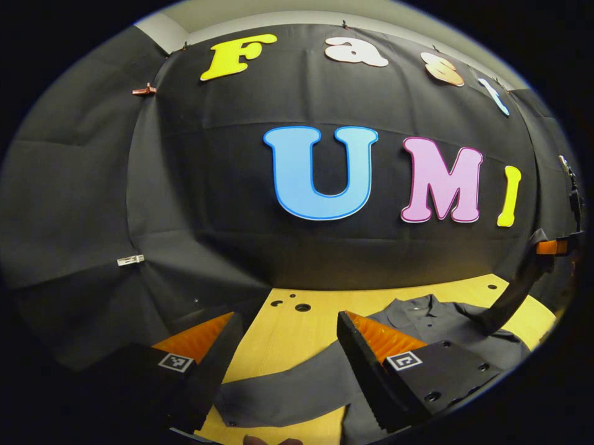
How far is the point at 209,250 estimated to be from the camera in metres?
0.661

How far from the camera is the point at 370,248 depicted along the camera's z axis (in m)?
0.621

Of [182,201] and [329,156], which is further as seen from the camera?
[182,201]

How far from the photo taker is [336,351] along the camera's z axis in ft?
1.193

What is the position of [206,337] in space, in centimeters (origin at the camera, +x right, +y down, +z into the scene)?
(-5.4, 7.9, 9.3)

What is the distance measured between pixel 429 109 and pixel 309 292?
0.897 meters

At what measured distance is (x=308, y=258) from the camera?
66.1 centimetres

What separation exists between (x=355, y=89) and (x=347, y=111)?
0.112 metres

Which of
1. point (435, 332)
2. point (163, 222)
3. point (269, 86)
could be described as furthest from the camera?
point (163, 222)

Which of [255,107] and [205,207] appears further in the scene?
[205,207]

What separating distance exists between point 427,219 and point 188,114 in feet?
2.985

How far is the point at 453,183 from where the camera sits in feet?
1.653

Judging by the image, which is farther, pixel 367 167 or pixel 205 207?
pixel 205 207

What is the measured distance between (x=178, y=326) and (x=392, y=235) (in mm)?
854

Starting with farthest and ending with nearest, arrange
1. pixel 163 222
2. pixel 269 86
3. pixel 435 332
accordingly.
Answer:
pixel 163 222, pixel 269 86, pixel 435 332

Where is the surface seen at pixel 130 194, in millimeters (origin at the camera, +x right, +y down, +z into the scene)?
(-556, -111, 488)

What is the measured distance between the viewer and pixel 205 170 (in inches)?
22.53

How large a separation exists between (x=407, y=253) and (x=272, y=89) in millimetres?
765

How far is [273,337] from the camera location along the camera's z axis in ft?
1.521

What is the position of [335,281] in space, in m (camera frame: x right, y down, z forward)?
(0.146, 0.249, 0.699)

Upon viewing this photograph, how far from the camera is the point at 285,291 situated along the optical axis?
0.739 m

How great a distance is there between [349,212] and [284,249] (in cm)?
25.2

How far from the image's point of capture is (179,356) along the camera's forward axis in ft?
0.198
